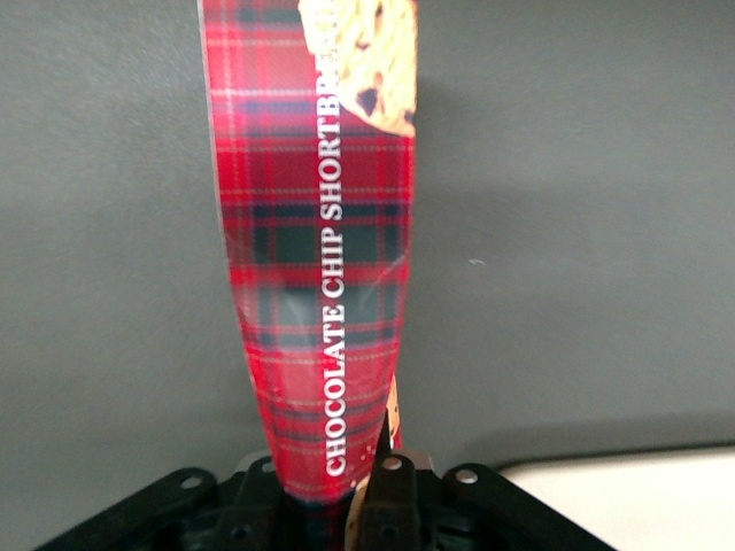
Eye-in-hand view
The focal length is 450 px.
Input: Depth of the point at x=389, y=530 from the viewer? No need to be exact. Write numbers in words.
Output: Eighty-four millimetres
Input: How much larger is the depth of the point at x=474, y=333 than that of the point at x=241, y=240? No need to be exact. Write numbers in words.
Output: One hundred thirty-six millimetres
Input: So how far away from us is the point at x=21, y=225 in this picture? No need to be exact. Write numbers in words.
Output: One hundred seventy-eight millimetres
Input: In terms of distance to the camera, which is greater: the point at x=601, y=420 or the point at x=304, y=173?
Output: The point at x=601, y=420
